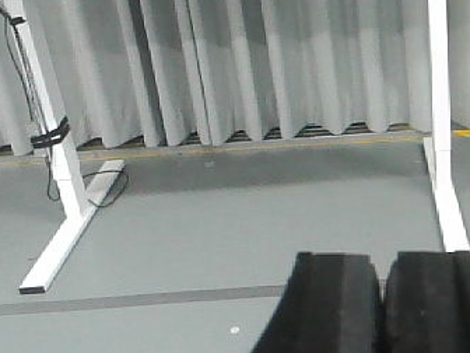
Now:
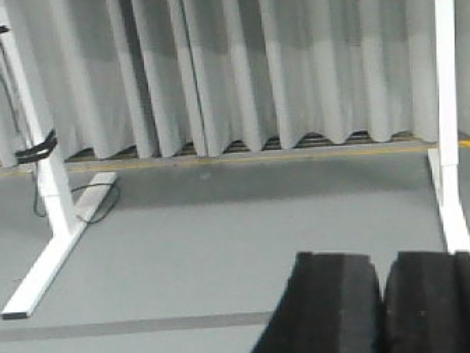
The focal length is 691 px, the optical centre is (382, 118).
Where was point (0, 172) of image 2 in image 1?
[12, 161]
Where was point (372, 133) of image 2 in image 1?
[370, 124]
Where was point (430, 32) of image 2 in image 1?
[424, 26]
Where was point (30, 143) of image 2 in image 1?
[44, 129]
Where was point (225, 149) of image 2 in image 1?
[228, 138]
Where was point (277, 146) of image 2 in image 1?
[278, 135]
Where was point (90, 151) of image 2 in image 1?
[98, 141]
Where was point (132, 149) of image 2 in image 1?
[139, 138]
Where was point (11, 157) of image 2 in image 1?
[24, 145]
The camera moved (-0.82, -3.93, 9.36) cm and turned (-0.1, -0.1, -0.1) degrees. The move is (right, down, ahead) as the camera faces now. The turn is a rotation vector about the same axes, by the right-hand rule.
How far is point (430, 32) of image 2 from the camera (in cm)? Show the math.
In image 1: (424, 26)
Lens distortion: small
With the camera's turn undone = (424, 26) rotated by (0.1, 0.1, 0.1) degrees = (425, 25)
Shift in y = 25 - 32 = -7 px, too small to triangulate
Depth ~ 216.6 cm
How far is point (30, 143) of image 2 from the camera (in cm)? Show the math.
In image 1: (44, 129)
Lens distortion: small
With the camera's turn undone = (44, 129) rotated by (0.1, 0.1, 0.1) degrees = (45, 127)
Shift in y = 127 - 143 = -16 px
Pixels from centre = 127 - 118 = 9 px
Depth = (focal length * move down - pixels from centre * move ahead) / shift = (691 * (-3.93) - 9 * 9.36) / (-16) = (-2715.63 - 84.24) / (-16) = -2799.87 / (-16) = 175.0 cm
